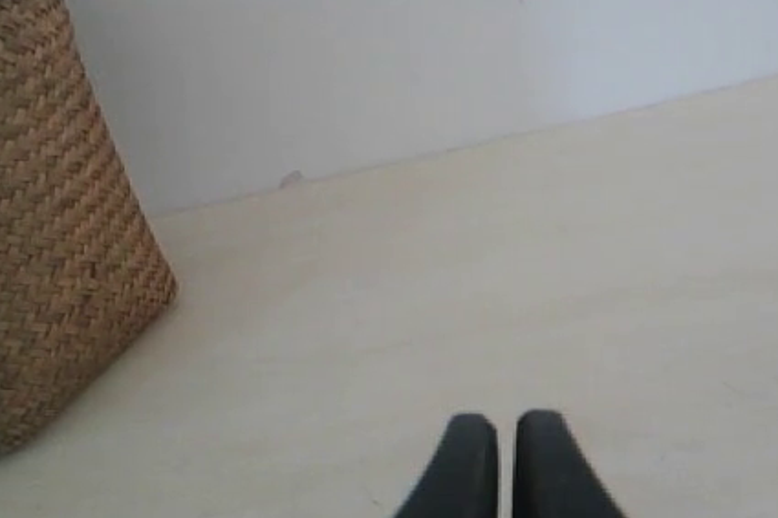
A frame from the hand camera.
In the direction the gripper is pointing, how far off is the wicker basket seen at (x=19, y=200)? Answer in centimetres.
35 cm
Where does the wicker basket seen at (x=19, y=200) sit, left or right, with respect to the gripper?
left
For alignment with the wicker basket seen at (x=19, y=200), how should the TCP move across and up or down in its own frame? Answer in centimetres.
25 cm to the left and 8 cm down
